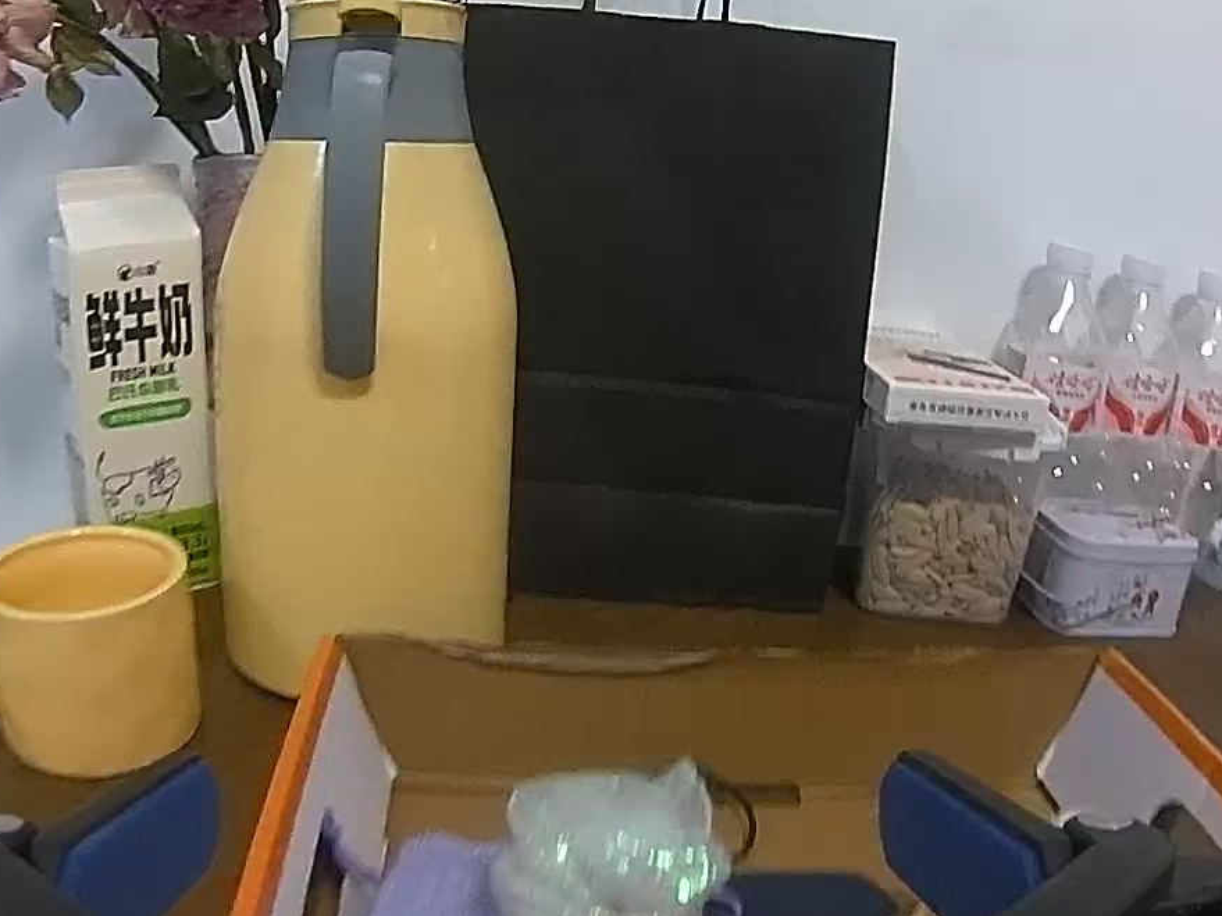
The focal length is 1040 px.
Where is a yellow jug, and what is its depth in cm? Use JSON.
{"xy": [367, 313], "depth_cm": 38.2}
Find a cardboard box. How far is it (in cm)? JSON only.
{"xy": [406, 740], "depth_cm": 40.4}
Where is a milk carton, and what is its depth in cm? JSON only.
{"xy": [128, 250], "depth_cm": 48.7}
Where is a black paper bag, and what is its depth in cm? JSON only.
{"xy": [684, 181], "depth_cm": 53.1}
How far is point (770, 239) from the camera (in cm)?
53.4
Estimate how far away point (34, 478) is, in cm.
71.2
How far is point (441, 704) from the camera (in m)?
0.40
